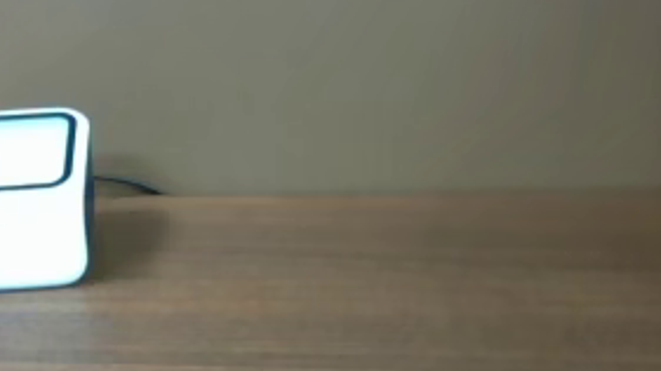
Less than 15 in from the camera: is that where pixel column 316, row 83 is?
(A) Yes
(B) No
Answer: (B) No
Less than 60 in from the camera: is that where pixel column 403, row 137 is?
(A) No
(B) Yes
Answer: (B) Yes
Less than 50 in from the camera: is that where pixel column 151, row 38 is?
(A) Yes
(B) No
Answer: (A) Yes
